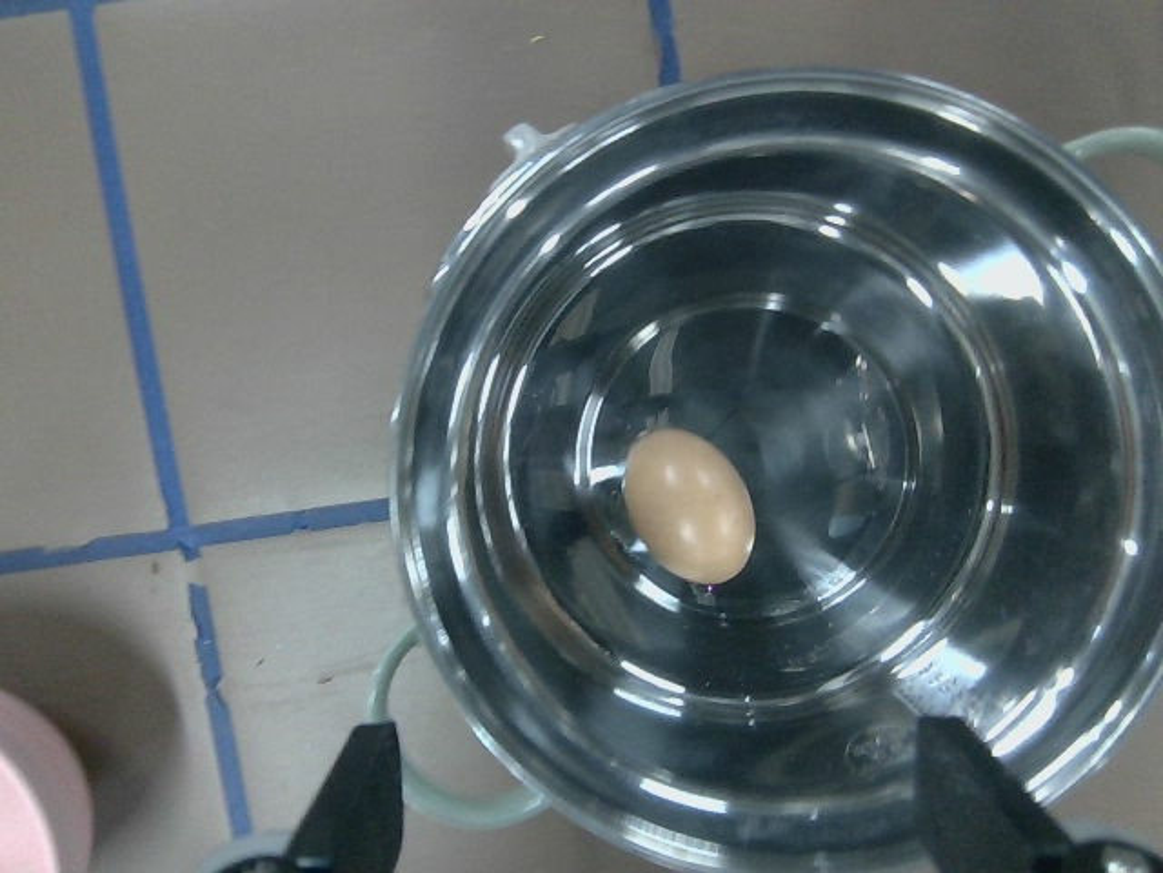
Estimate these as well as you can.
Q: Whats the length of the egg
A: 6.3 centimetres
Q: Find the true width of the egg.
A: 4.5 centimetres
